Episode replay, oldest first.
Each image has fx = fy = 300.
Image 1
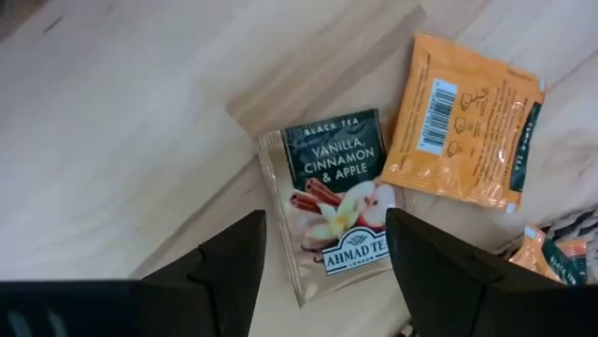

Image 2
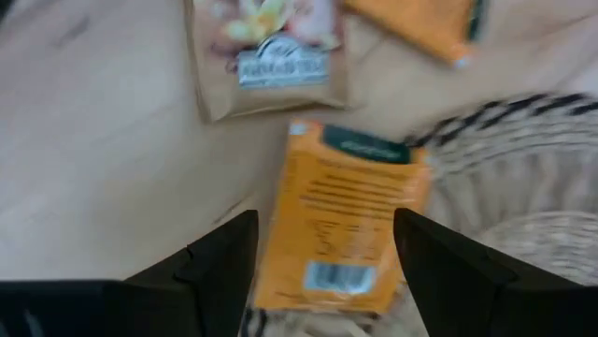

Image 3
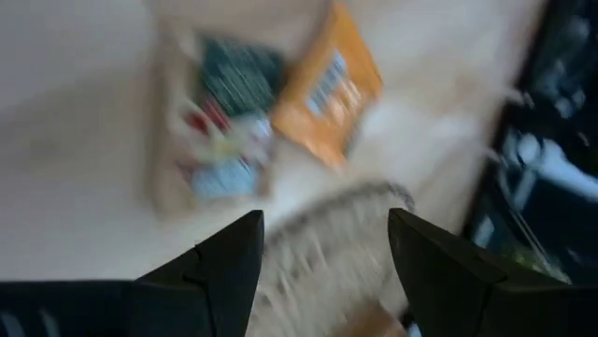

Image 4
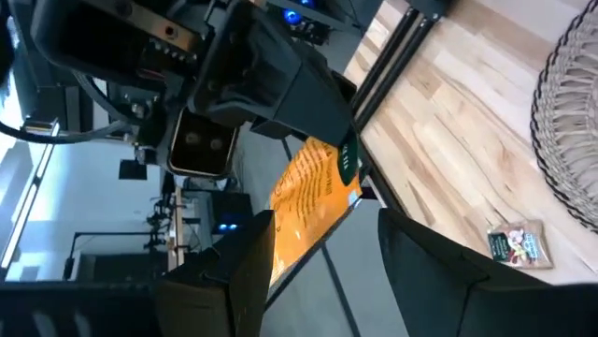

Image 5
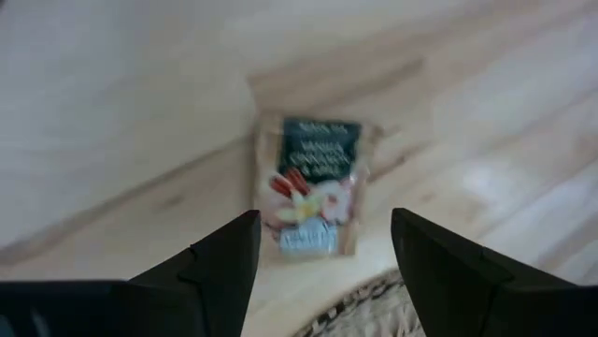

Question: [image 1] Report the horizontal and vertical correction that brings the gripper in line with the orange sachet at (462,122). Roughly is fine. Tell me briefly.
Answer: Approximately 6 centimeters right and 3 centimeters up.

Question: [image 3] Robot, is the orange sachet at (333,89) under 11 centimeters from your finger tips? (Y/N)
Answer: Y.

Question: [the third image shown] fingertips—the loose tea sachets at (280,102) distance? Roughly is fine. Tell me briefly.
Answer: Roughly 6 centimeters.

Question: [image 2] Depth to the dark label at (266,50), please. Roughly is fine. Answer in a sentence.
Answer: I'd say 11 centimeters.

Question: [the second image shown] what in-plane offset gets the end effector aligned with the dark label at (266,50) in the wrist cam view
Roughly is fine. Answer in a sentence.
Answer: I'd say 2 centimeters left and 6 centimeters up.

